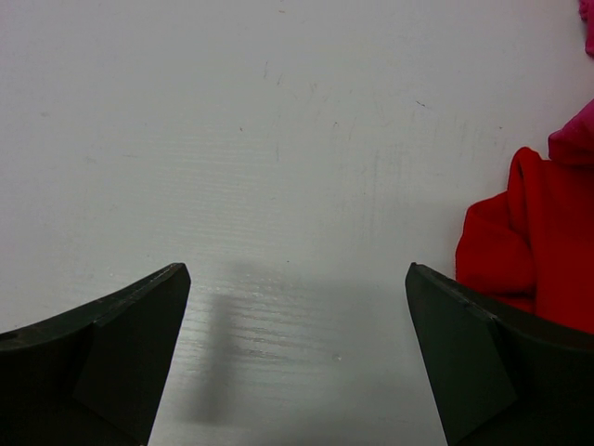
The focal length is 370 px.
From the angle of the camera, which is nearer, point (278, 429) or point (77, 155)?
point (278, 429)

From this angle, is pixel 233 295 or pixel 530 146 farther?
pixel 530 146

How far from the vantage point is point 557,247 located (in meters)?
0.154

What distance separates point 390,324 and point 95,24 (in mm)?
285

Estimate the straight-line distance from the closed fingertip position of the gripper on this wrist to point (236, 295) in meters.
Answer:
0.044

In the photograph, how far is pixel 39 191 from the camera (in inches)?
8.16

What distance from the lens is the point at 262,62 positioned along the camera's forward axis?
241mm

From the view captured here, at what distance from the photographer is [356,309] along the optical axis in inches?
6.86

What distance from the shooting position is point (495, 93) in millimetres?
223

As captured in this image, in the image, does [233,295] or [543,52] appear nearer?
[233,295]

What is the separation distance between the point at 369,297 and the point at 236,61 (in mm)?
174

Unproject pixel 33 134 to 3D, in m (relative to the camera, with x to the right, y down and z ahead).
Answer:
(-0.161, -0.054, 0.224)

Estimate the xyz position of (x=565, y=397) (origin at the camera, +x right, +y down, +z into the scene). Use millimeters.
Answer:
(44, 29, 59)

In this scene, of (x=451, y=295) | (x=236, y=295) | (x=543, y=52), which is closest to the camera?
(x=451, y=295)

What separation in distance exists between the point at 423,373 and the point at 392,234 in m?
0.067

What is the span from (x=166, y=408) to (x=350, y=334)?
0.088m

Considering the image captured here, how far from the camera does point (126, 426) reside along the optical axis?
9.9 centimetres

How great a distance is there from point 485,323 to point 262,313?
111mm

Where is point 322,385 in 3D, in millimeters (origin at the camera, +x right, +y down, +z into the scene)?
(13, 73, 162)

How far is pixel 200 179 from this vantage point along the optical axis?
207 mm

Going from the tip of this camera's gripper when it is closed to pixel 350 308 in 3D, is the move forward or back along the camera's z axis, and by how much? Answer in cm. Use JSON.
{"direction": "forward", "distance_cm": 2.6}

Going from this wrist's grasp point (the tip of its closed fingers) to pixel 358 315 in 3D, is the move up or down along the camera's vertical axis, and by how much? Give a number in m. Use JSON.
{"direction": "down", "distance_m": 0.024}

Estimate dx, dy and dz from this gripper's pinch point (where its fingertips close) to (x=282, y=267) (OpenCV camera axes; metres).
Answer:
(-0.006, 0.002, 0.035)

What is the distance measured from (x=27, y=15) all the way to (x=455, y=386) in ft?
1.170

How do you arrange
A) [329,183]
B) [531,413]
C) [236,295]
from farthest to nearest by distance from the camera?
1. [329,183]
2. [236,295]
3. [531,413]

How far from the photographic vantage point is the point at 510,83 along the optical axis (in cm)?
22.6

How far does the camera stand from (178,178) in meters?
0.207
